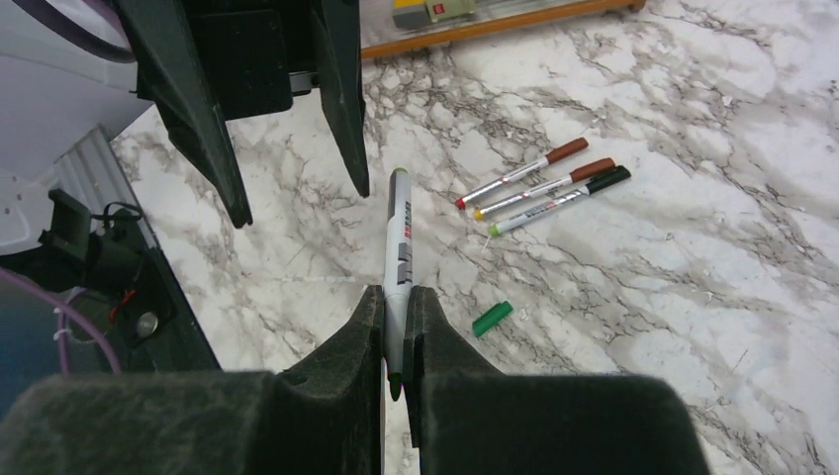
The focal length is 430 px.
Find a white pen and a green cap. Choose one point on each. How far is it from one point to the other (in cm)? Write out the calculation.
White pen: at (397, 286), depth ≈ 13.7 cm
Green cap: at (485, 322), depth ≈ 38.6 cm
Offset in the image plane ≈ 8.7 cm
Depth offset = 38.6 - 13.7 = 24.9 cm
Total distance = √(offset in the image plane² + depth offset²) = √(8.7² + 24.9²) = 26.4 cm
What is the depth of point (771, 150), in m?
0.376
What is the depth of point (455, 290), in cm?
41.4
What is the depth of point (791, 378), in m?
0.316
